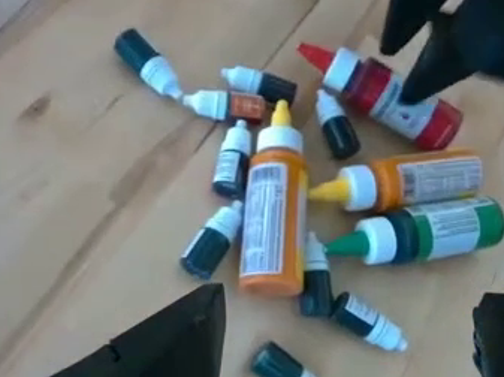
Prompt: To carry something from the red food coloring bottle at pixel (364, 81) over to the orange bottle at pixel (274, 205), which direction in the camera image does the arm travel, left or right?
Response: Left

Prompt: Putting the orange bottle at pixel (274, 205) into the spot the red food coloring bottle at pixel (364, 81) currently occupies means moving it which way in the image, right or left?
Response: Right

